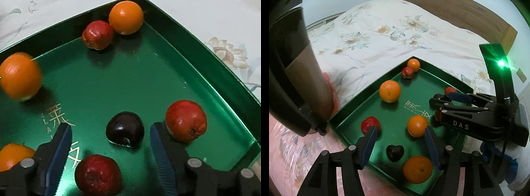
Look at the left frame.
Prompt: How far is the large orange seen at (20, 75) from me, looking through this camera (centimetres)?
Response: Estimated at 15.2 centimetres.

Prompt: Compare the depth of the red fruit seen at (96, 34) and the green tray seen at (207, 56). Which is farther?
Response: It's the red fruit.

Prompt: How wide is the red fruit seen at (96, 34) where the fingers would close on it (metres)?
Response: 0.034 metres

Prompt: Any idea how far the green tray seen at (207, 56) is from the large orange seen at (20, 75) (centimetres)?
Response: Roughly 17.3 centimetres.

